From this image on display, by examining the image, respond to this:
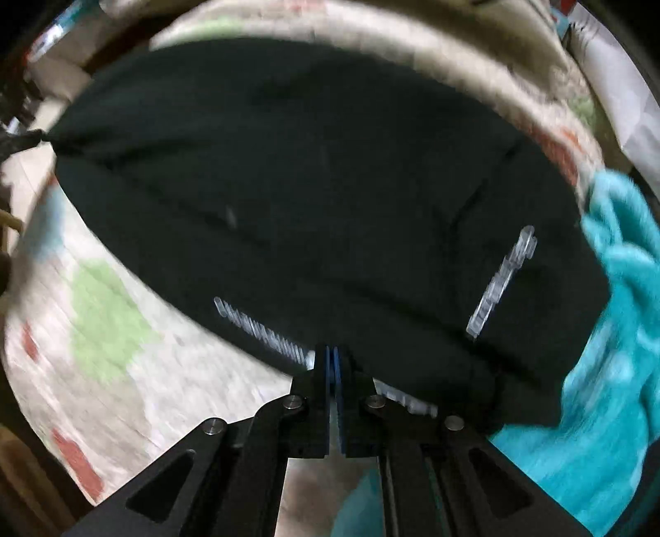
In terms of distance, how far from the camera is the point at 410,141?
0.139m

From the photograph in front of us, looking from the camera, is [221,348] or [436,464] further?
[221,348]

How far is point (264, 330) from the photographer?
0.419 feet

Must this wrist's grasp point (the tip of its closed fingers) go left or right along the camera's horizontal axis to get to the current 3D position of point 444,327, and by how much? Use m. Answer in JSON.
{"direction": "right", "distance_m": 0.062}

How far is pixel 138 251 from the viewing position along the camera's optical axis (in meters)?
0.129

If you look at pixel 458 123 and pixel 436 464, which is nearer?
pixel 436 464

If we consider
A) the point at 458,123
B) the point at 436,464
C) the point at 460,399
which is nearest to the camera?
the point at 436,464

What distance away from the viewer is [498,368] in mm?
118

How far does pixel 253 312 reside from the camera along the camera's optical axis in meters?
0.128

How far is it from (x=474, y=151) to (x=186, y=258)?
19.8 cm

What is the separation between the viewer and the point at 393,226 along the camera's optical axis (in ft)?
0.437

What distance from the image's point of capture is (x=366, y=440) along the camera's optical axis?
0.061m

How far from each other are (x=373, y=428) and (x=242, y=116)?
7.55 inches

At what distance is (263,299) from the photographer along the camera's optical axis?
0.129 meters

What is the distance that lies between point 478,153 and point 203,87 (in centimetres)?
22.1

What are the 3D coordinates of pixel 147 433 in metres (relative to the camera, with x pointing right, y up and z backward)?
(-0.116, -0.096, -0.112)

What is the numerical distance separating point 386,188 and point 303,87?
0.343 feet

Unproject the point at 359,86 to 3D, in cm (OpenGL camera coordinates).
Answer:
(2.4, 14.7, -14.6)

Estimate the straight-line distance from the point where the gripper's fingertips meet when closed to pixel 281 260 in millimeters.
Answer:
55

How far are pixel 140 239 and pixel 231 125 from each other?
9.8cm

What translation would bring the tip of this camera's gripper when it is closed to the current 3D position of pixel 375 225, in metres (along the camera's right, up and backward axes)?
(0.026, 0.069, -0.004)

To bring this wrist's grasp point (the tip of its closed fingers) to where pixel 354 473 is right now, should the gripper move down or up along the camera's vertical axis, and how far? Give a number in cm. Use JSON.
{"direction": "down", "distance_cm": 7.9}

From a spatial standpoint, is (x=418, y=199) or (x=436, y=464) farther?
(x=418, y=199)

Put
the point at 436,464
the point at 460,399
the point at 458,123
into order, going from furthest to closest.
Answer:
1. the point at 458,123
2. the point at 460,399
3. the point at 436,464

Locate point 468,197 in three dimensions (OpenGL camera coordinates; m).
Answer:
(0.087, 0.054, -0.132)

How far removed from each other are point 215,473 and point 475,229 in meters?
0.164

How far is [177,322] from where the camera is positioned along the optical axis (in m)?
0.125
